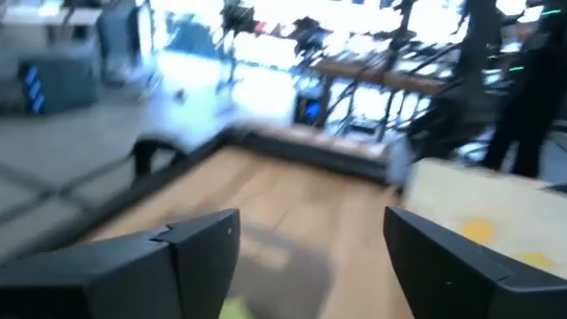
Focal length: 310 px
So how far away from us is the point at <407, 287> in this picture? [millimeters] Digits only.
89
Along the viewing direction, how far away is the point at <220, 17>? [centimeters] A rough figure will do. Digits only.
363
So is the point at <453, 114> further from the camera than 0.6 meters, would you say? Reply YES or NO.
NO
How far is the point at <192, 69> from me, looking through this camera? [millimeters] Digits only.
3911
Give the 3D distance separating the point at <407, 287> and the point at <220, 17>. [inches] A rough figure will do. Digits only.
158
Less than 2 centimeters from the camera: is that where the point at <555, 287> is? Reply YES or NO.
NO
